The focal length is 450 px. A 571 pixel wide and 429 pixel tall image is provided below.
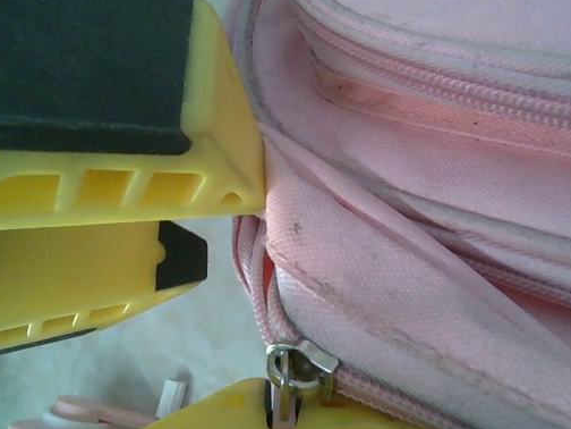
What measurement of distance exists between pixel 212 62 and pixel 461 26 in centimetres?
5.0

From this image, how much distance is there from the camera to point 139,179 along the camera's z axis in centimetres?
6.7

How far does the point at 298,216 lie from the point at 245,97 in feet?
0.087

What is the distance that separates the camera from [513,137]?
0.287ft

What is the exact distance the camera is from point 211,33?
7.8cm

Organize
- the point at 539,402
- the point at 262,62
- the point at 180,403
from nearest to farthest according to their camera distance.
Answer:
1. the point at 539,402
2. the point at 262,62
3. the point at 180,403

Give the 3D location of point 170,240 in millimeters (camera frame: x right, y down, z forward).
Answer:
(-33, 7, 129)

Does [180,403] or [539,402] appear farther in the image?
[180,403]

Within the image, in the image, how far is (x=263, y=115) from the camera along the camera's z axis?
0.336 feet

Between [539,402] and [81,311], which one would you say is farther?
[81,311]

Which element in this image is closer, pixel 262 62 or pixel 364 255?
pixel 364 255

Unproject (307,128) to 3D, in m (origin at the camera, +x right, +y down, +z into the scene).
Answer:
(0.005, -0.019, 0.100)

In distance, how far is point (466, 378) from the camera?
0.205 feet

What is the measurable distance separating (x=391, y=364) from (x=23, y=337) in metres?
0.091

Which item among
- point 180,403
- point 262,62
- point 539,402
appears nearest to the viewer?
point 539,402

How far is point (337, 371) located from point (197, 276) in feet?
0.212

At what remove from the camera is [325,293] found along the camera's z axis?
72 mm

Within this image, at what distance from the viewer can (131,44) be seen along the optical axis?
0.217 ft

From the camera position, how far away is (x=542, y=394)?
5.9cm

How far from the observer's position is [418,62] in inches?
3.53

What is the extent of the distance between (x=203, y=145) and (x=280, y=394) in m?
0.043

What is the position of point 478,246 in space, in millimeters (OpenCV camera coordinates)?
(35, 6, 81)
